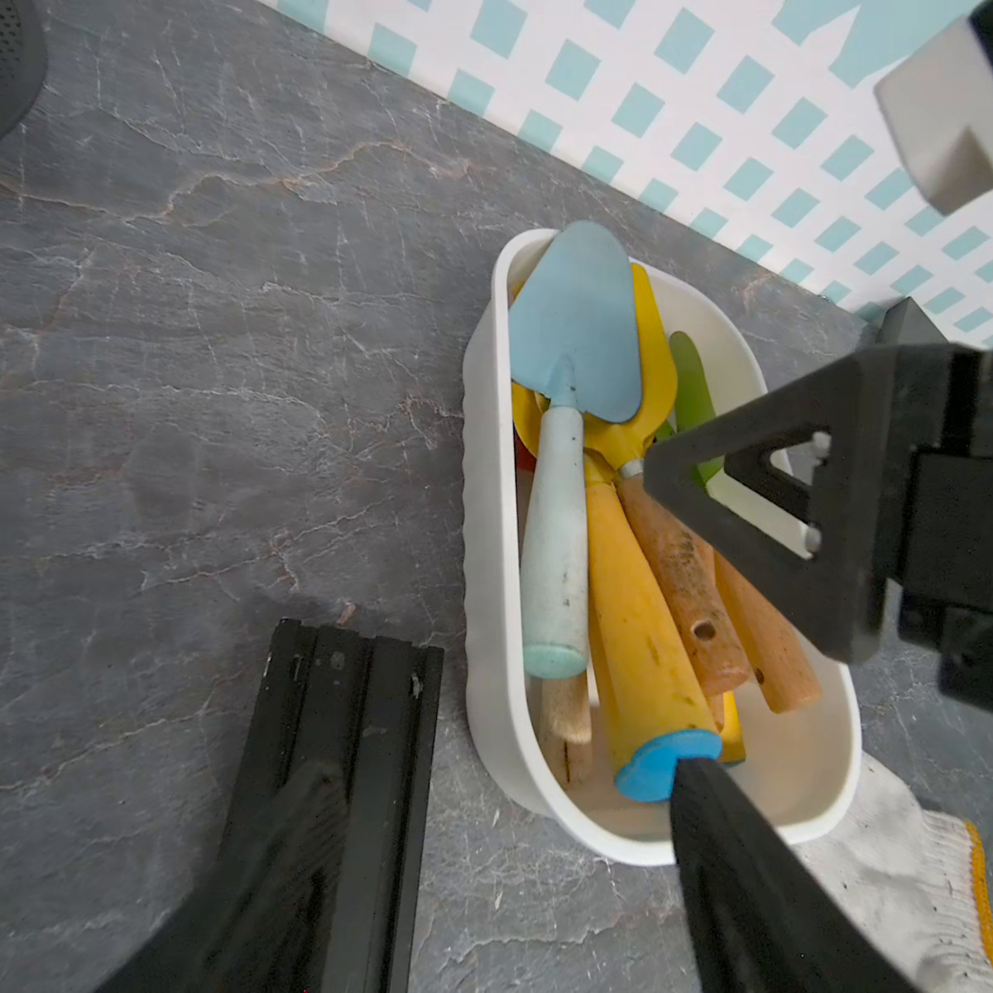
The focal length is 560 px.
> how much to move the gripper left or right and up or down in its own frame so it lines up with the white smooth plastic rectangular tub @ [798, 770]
To center the white smooth plastic rectangular tub @ [798, 770] on the tool axis, the gripper moves 11.9 cm to the right and 10.9 cm down.
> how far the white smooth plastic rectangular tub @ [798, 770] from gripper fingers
About 18.3 cm from the white smooth plastic rectangular tub @ [798, 770].
